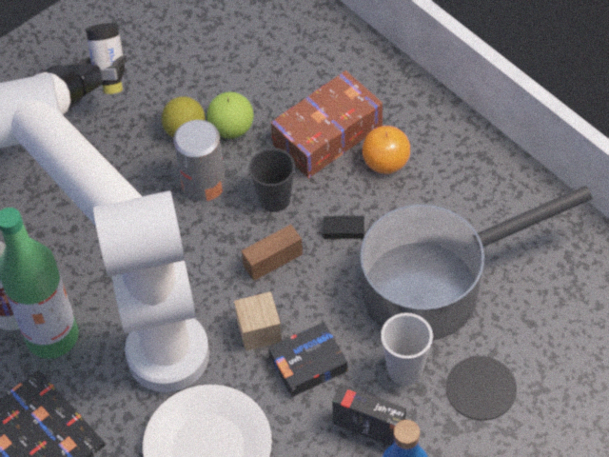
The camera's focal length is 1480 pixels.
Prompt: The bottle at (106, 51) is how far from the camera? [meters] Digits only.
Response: 2.20

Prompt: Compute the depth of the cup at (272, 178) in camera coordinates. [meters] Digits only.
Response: 2.20

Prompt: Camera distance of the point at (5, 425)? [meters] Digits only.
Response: 2.01

